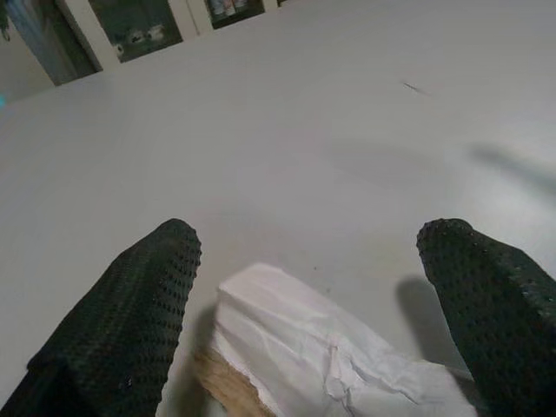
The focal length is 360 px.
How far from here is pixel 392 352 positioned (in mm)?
89

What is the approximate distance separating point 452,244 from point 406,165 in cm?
10.7

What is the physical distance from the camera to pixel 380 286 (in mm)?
131

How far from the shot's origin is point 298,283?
0.383 ft

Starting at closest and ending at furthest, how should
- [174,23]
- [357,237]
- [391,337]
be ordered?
[391,337] → [357,237] → [174,23]

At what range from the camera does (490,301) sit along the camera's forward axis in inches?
2.81

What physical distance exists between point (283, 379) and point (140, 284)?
0.145 ft

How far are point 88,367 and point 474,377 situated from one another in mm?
74

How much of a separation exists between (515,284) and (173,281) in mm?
70

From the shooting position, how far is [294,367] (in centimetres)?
8.8

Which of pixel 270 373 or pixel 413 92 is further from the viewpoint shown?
pixel 413 92

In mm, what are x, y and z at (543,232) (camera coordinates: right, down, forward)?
(100, 9, 134)

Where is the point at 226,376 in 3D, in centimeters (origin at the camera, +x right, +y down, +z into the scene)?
(-1.6, 5.0, 10.6)

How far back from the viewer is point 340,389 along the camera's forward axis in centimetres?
8.1

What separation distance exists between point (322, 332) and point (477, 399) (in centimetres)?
3.7

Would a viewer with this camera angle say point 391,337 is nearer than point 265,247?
Yes

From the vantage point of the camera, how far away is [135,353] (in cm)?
6.3

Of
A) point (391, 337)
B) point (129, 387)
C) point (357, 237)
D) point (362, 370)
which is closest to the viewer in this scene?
point (129, 387)

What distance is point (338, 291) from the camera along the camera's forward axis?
5.26 inches

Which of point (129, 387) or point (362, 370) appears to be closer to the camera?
point (129, 387)

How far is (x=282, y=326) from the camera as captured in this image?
96 mm

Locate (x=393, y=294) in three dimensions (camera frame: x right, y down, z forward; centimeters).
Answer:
(4.1, 3.0, 12.7)
